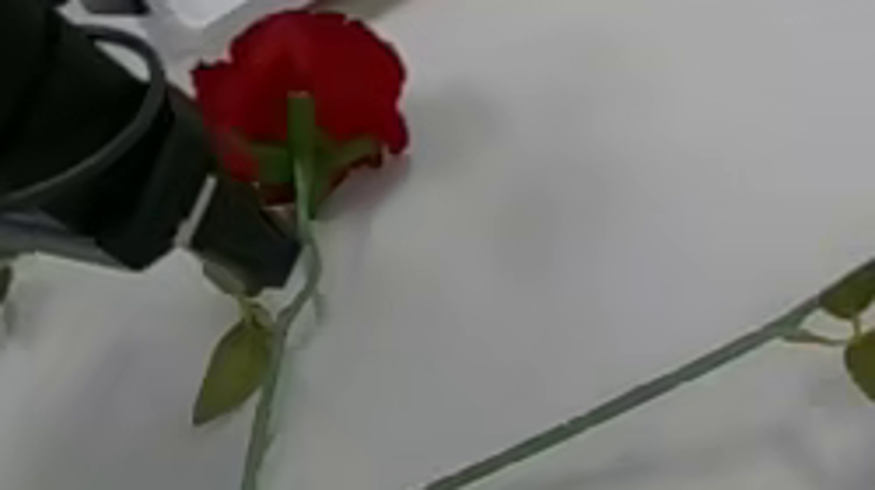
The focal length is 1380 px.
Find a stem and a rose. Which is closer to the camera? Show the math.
Stem: at (792, 320), depth ≈ 44.1 cm
Rose: at (355, 89), depth ≈ 59.4 cm
Depths: 44.1 < 59.4
Closer: stem
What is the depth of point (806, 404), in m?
0.448
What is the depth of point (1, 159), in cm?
44.4
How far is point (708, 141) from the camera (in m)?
0.547
